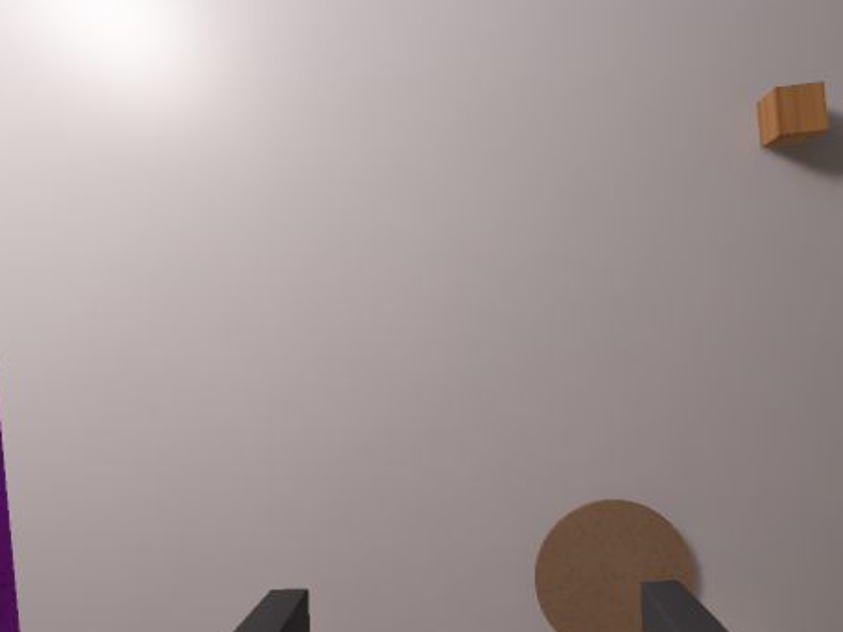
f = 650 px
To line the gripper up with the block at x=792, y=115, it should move 167 mm to the right and 178 mm up.
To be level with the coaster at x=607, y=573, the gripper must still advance 220 mm.
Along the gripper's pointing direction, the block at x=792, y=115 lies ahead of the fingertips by 194 mm.
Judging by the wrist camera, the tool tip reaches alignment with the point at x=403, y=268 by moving up.
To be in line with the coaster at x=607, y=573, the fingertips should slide 78 mm to the right.
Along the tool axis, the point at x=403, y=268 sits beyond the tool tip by 227 mm.
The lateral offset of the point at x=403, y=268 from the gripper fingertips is 39 mm to the left.
